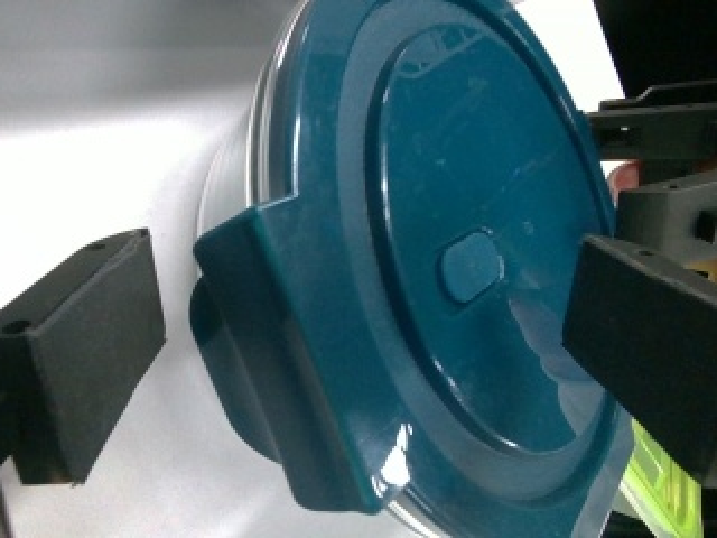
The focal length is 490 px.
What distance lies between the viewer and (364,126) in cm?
8.5

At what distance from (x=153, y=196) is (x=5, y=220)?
0.036 m

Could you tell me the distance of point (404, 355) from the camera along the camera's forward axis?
8.1 cm

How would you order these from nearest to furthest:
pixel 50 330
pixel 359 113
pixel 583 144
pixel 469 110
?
pixel 50 330
pixel 359 113
pixel 469 110
pixel 583 144

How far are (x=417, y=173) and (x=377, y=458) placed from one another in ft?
0.167

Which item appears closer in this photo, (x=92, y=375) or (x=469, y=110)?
(x=92, y=375)

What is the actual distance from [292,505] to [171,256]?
0.079m

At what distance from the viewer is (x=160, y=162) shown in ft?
0.434

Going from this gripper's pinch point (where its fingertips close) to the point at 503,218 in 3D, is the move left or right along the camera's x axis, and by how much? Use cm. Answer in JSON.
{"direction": "right", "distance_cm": 3.3}

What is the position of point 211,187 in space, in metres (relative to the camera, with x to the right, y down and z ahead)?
(-0.040, -0.022, 0.129)

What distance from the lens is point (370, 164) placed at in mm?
84

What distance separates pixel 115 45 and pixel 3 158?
0.046 metres

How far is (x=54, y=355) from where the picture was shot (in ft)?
0.199

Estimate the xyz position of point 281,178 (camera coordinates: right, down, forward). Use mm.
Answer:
(-11, -13, 71)

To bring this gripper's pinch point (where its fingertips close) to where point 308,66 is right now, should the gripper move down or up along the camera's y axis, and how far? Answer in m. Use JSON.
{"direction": "up", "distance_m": 0.028}

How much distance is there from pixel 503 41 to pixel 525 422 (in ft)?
0.326

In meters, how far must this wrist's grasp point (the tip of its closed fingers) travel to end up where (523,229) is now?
0.041

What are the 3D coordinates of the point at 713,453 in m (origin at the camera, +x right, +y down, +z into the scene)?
(0.048, 0.025, 0.068)

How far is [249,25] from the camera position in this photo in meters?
0.165

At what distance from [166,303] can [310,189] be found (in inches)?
2.83

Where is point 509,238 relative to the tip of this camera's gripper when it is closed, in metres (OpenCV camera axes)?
(0.035, -0.002, 0.002)

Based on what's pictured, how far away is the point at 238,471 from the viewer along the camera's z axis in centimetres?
13.0

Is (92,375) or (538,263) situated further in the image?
(538,263)

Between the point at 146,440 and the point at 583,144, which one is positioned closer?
the point at 146,440

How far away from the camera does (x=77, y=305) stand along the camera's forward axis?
6.5 cm

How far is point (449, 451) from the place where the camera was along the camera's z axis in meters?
0.082

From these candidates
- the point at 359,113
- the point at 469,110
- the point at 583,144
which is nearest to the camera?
the point at 359,113
